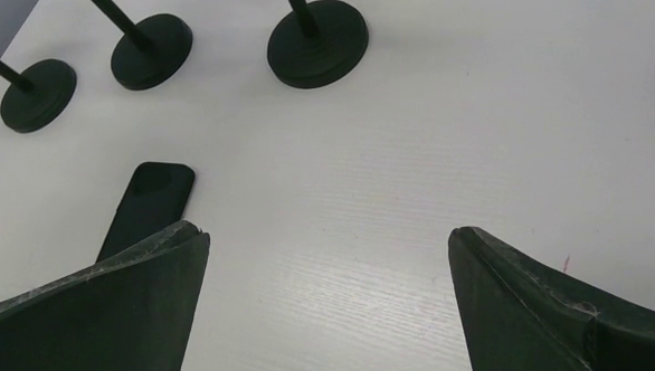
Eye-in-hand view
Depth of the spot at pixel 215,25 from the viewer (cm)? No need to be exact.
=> 60
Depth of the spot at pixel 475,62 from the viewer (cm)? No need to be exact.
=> 45
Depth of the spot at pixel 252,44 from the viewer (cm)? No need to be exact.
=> 56
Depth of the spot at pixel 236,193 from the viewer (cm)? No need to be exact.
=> 48
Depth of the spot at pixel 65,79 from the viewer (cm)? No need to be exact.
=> 63
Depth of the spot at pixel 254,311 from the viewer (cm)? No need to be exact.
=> 42
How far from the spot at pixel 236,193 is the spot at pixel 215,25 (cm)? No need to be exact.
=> 25
